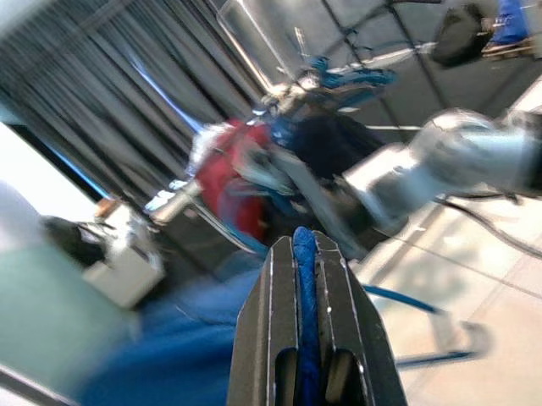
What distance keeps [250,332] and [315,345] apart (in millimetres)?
14

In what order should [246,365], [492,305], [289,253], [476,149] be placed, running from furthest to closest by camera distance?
1. [492,305]
2. [476,149]
3. [289,253]
4. [246,365]

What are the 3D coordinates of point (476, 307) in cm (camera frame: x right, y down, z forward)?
(61.9, 32.4, 105.3)

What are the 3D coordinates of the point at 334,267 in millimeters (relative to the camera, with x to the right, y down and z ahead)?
(14, 16, 83)

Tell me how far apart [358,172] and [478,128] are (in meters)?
0.114

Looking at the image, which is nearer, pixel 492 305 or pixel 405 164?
pixel 405 164

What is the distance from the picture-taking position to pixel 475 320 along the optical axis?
1.027 metres

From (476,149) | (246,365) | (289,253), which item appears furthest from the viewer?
(476,149)

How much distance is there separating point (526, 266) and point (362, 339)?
1.257 metres

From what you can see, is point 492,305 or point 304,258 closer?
point 304,258

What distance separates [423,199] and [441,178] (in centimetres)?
2.5

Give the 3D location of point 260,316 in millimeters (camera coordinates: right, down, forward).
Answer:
(-3, 24, 73)

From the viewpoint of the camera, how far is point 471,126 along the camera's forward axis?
12.44 inches

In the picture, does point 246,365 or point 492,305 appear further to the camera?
point 492,305

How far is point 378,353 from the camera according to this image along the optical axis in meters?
0.066

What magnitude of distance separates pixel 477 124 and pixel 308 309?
31.6 cm

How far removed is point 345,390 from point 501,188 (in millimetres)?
321

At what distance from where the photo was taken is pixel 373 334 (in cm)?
6.8

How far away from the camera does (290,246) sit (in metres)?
0.094

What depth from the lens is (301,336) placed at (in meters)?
0.070

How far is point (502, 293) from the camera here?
1.037m

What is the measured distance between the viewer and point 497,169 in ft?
0.994

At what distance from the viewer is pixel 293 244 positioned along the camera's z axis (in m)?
0.095
